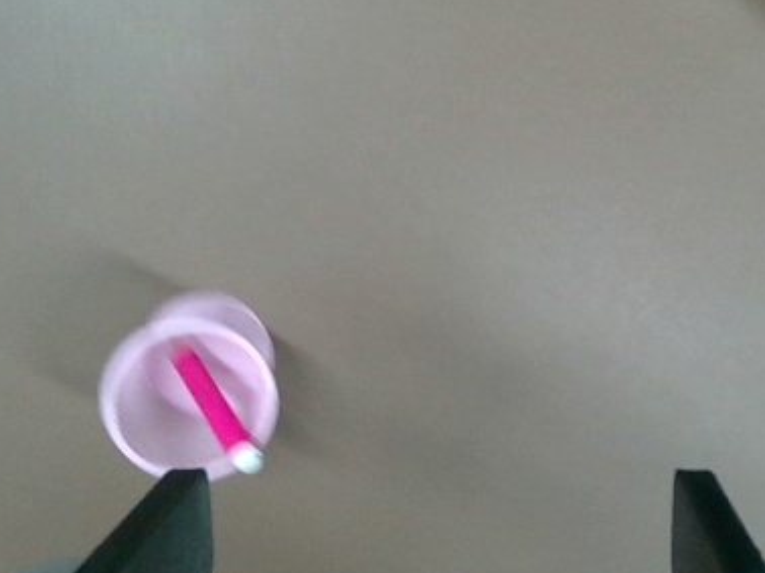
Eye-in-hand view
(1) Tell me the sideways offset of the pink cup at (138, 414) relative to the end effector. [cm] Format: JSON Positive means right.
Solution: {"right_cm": -20}
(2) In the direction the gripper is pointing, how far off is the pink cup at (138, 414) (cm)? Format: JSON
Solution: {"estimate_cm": 29}
